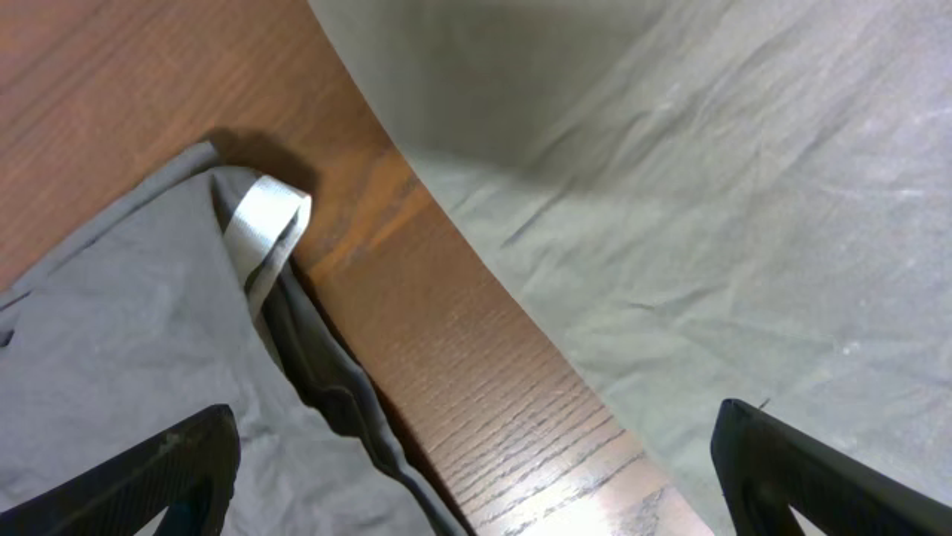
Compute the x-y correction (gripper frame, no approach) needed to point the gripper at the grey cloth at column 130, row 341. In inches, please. Left: 7.9 in and down: 3.3 in.
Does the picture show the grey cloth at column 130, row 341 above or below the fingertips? Above.
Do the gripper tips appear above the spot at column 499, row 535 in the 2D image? Yes.
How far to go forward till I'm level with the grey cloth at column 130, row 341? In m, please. 0.162 m.
